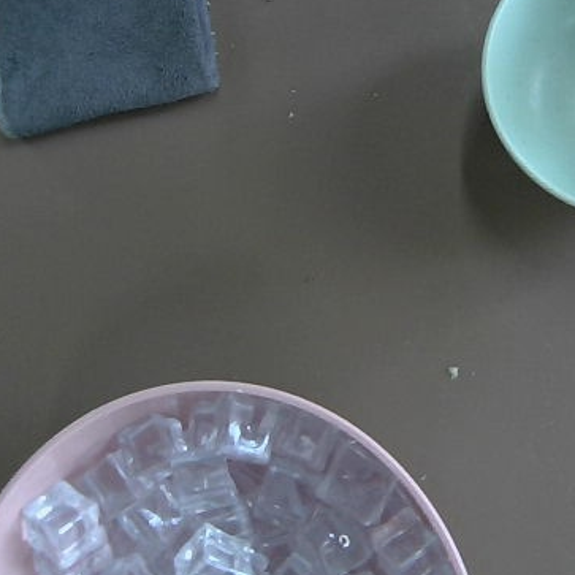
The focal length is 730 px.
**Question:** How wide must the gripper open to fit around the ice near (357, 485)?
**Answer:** 2.6 centimetres

